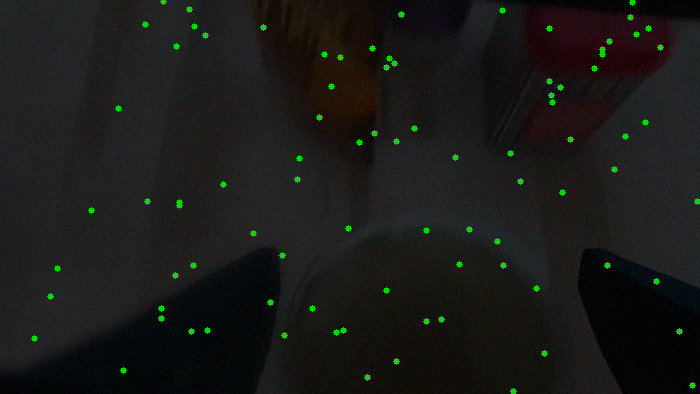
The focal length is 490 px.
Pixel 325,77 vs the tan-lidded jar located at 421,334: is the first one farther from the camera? Yes
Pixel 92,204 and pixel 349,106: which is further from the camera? pixel 92,204
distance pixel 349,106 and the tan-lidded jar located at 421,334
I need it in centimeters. 10.0
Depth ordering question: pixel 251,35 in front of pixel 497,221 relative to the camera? No
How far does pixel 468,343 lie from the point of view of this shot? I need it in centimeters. 9.8
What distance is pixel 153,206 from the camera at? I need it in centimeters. 23.0
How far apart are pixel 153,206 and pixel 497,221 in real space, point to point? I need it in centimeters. 15.7
